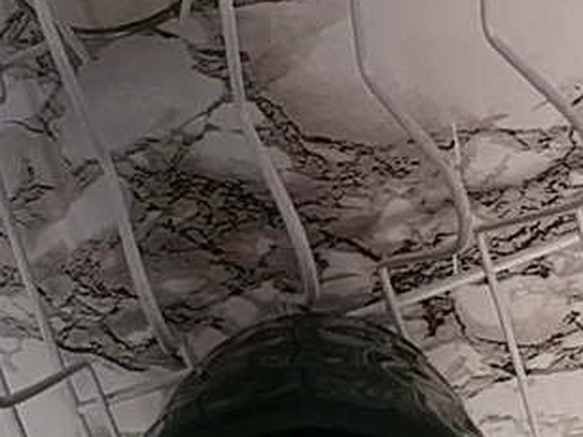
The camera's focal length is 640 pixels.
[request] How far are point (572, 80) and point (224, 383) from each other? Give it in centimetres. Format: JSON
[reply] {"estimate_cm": 16}
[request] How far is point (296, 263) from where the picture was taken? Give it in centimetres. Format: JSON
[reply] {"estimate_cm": 20}
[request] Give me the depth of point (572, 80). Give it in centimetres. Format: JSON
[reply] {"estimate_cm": 20}
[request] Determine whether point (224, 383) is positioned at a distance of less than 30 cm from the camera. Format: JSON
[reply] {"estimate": true}
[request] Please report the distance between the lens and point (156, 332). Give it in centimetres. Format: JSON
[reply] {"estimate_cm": 21}
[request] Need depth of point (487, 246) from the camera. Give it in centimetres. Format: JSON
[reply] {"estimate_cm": 20}
